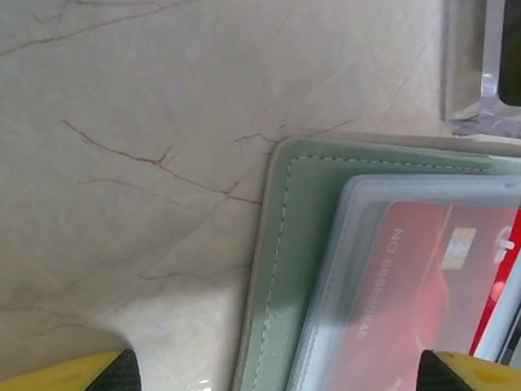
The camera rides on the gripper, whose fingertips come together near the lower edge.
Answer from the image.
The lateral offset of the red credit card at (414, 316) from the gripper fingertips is 3.3 cm to the right.
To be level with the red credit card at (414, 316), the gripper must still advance 2.1 cm.
